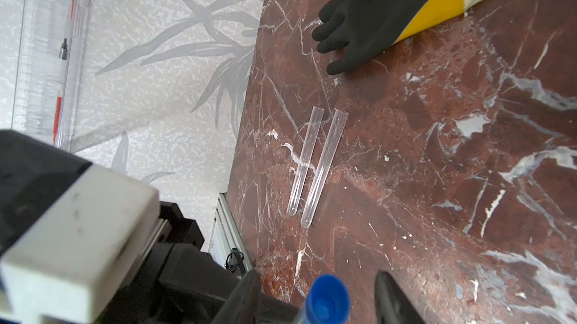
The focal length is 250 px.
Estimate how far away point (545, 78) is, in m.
0.146
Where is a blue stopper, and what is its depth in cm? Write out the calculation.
Pixel: (327, 305)
Opposite edges: (307, 295), (349, 313)
Apparent size = sqrt((349 - 307)^2 + (313 - 295)^2) = 46 px
Actual size: about 1.6 cm
Distance from the camera = focal length * actual size / apparent size = 250 * 1.6 / 46 = 8.7 cm
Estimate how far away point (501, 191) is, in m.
0.159
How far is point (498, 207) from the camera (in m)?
0.159
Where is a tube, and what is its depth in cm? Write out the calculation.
Pixel: (317, 112)
Opposite edges: (289, 215), (319, 107)
Apparent size = sqrt((319 - 289)^2 + (215 - 107)^2) = 112 px
Actual size: about 15.6 cm
Distance from the camera = focal length * actual size / apparent size = 250 * 15.6 / 112 = 34.8 cm
